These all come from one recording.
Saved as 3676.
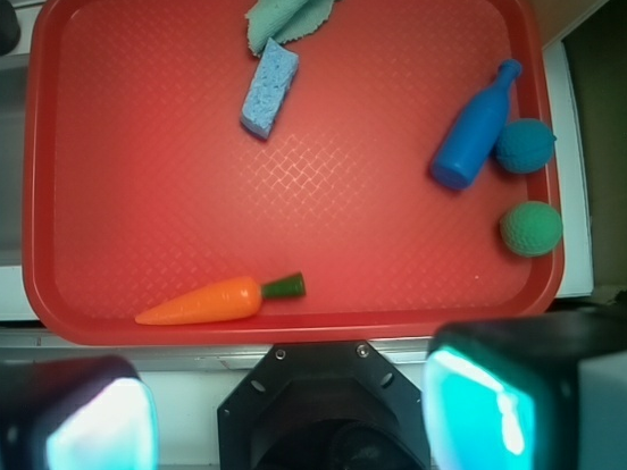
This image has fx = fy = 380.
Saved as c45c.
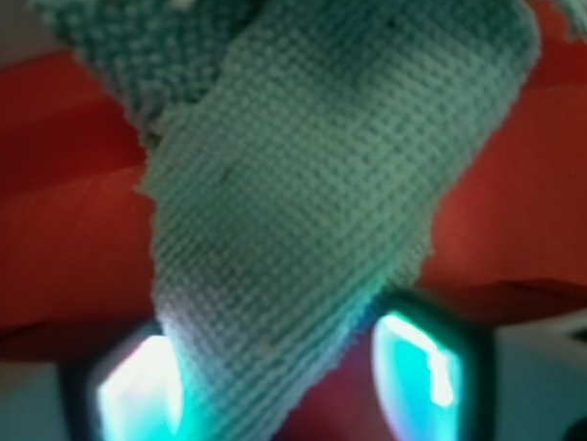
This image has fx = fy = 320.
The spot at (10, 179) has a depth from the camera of 6.4 centimeters.
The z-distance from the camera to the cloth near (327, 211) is 5.6 centimeters.
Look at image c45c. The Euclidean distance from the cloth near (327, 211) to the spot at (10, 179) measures 6.9 centimeters.
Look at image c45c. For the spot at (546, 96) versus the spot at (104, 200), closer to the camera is the spot at (104, 200).
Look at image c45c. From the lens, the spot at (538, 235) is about 8.8 centimeters away.
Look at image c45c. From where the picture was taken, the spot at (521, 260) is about 8.6 centimeters away.
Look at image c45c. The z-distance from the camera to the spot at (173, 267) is 6.0 centimeters.
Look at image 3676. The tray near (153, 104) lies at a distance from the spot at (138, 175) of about 5.8 centimeters.
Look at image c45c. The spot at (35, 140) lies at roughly 6.2 centimeters from the camera.
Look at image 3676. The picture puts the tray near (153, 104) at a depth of 29.1 centimeters.
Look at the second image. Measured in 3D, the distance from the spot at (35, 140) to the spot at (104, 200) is 1.9 centimeters.
